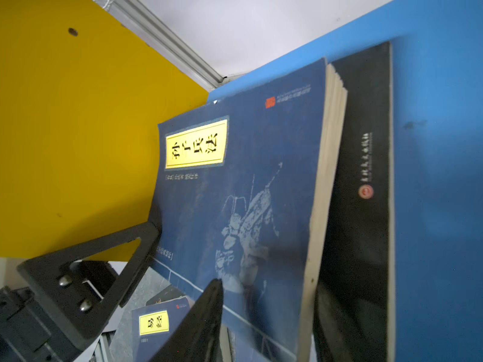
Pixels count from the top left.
**Question:** If the black book at pixel (x=359, y=187) got shoved away from the navy book at pixel (x=245, y=175), would it move to the right from the camera's view?
**Answer:** yes

**Question:** If someone pokes the left side of the navy book at pixel (x=245, y=175) from the camera's perspective, does it slide farther or closer with respect to the black book at pixel (x=359, y=187)?
**Answer:** closer

